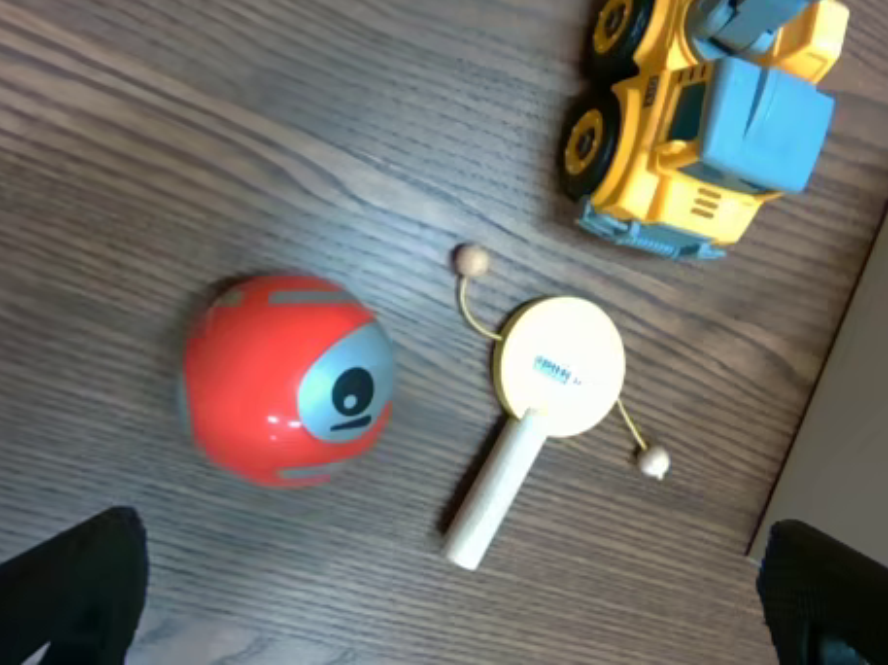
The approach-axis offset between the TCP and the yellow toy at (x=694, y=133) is 11 centimetres.
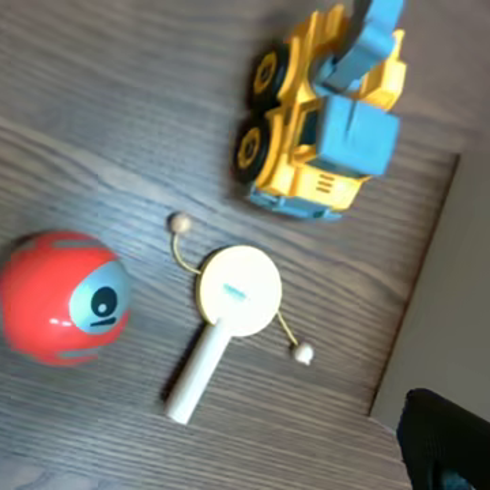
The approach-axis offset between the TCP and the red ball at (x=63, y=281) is 8 centimetres.
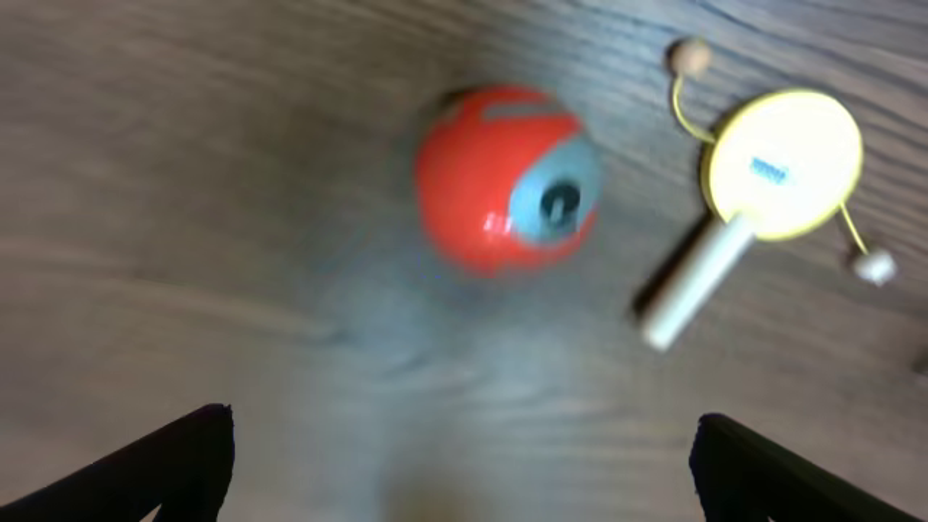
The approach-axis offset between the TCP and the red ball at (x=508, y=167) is 5 centimetres.
